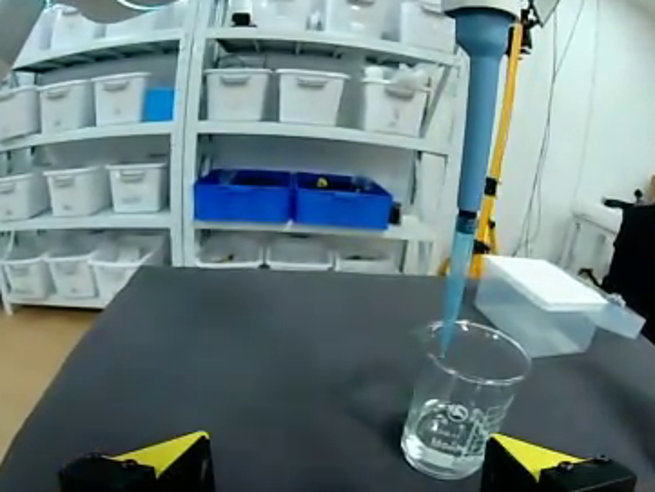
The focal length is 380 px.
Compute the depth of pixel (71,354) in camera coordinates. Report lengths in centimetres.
27.7 centimetres.

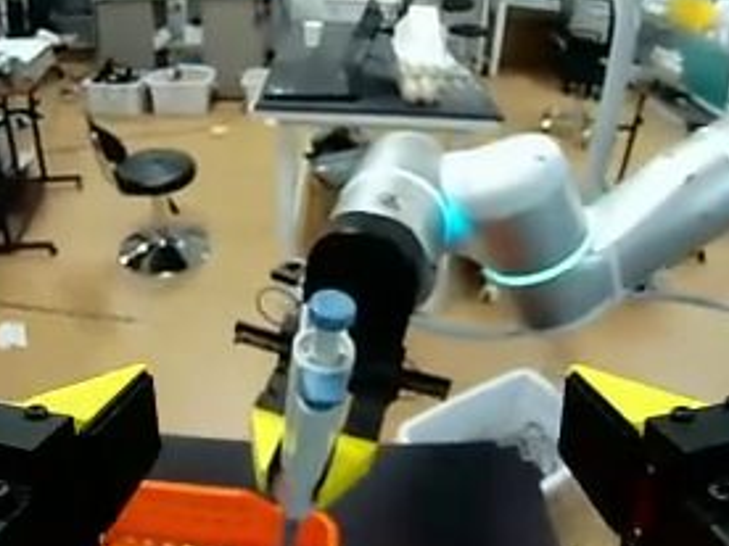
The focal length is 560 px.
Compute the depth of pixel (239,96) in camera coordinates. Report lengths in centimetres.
348.6 centimetres.

